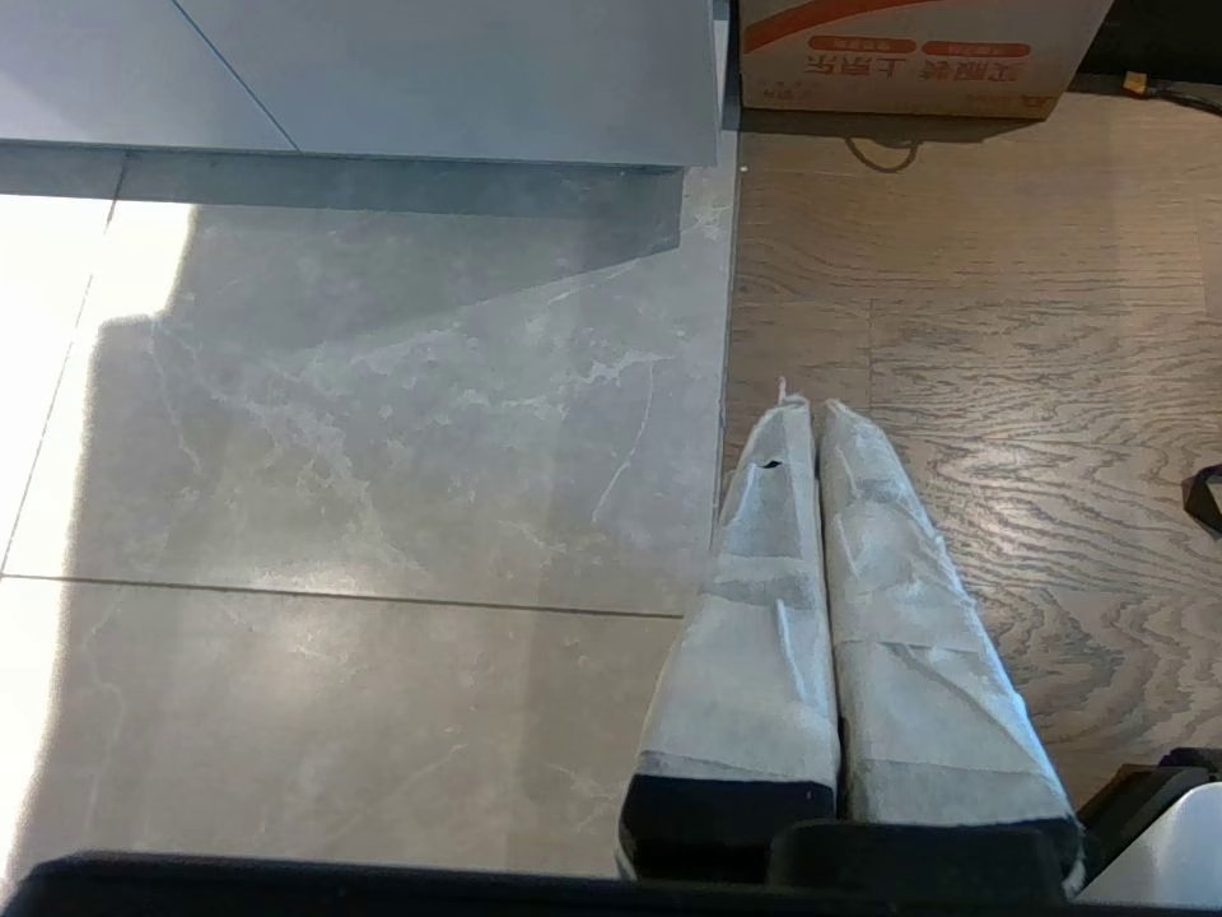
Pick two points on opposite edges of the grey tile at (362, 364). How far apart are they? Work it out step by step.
True size ~ 59.3 cm
Opposite edges: (81, 348), (721, 385)
Size in the image = sqrt((721 - 81)**2 + (385 - 348)**2) = 641 px
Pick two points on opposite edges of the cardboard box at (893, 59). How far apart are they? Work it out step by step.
True size ~ 30.4 cm
Opposite edges: (741, 59), (1081, 59)
Size in the image = 1081 - 741 = 340 px
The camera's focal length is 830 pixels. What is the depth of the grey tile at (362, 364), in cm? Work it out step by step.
Distance from the camera = focal length * true size / size in the image = 830 * 59.3 / 641 = 76.8 cm
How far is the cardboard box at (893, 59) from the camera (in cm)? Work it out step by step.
Distance from the camera = focal length * true size / size in the image = 830 * 30.4 / 340 = 74.2 cm
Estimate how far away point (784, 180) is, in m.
0.801
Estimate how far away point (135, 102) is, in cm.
64.0
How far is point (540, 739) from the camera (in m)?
0.659
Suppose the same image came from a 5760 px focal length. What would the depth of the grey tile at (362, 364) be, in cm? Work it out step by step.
Distance from the camera = focal length * true size / size in the image = 5760 * 59.3 / 641 = 532.9 cm
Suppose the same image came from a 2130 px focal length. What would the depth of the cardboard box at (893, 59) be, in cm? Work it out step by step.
Distance from the camera = focal length * true size / size in the image = 2130 * 30.4 / 340 = 190.4 cm
